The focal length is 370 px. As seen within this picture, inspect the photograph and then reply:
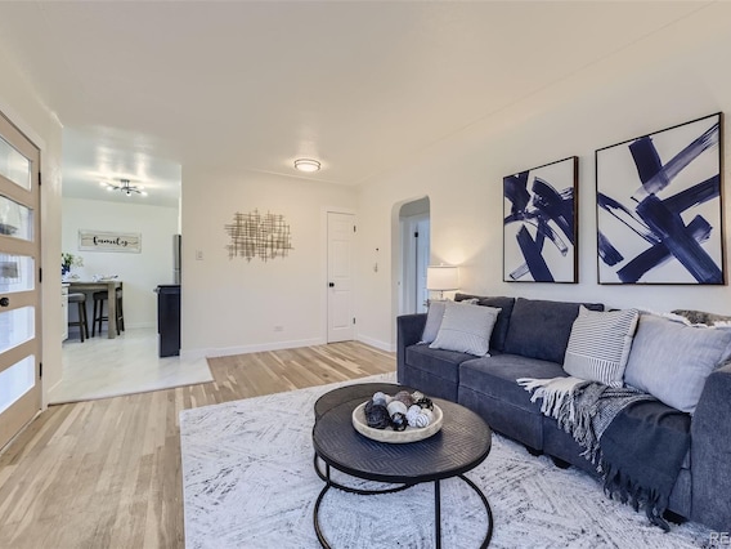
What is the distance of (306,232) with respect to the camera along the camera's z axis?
538 cm

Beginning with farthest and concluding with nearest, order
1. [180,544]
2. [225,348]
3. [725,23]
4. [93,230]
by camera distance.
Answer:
[93,230]
[225,348]
[725,23]
[180,544]

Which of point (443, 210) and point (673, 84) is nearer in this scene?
point (673, 84)

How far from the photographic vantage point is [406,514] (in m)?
1.60

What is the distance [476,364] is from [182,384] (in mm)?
2803

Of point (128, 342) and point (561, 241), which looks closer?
point (561, 241)

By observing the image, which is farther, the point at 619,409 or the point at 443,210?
the point at 443,210

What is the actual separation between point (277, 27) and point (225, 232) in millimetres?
3249

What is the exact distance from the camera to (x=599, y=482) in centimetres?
178

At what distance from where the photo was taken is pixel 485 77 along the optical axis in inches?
99.0

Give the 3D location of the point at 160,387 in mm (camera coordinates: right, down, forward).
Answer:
(-1918, 1057, 3517)

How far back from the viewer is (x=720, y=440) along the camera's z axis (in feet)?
4.40

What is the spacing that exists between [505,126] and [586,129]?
769 millimetres

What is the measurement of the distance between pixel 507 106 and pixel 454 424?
2580 millimetres

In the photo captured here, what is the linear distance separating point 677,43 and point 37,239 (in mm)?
4552

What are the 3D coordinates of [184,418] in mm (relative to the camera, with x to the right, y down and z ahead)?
(-1315, 1048, 2729)

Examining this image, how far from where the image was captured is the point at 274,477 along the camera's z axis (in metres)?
1.93

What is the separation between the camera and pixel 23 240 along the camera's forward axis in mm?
2661

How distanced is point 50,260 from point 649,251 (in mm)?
4467

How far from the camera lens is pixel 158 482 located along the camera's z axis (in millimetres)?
1944

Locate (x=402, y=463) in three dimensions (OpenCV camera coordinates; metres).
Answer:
(0.13, 0.67, 1.29)

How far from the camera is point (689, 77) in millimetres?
2090

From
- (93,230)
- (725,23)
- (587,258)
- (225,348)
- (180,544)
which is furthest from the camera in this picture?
(93,230)
